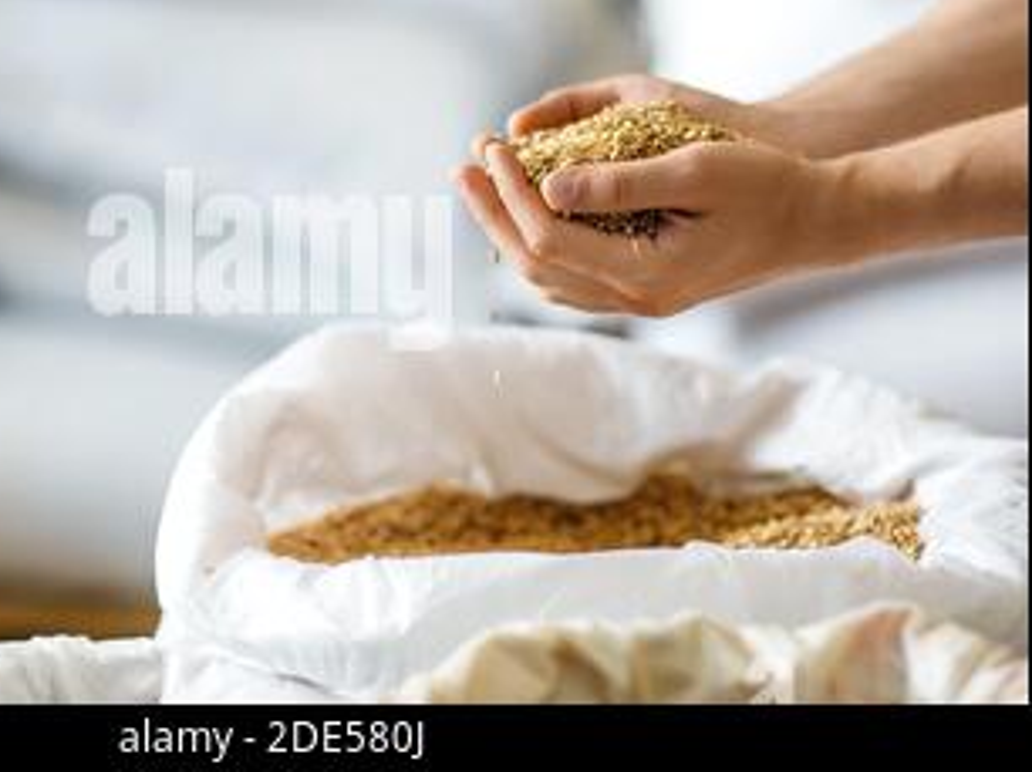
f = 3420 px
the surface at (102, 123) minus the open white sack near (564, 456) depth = 1.3 feet
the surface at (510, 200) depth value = 5.2 feet
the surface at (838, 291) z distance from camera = 6.8 feet
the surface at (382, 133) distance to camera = 7.0 feet
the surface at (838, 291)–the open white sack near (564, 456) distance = 1.1 feet
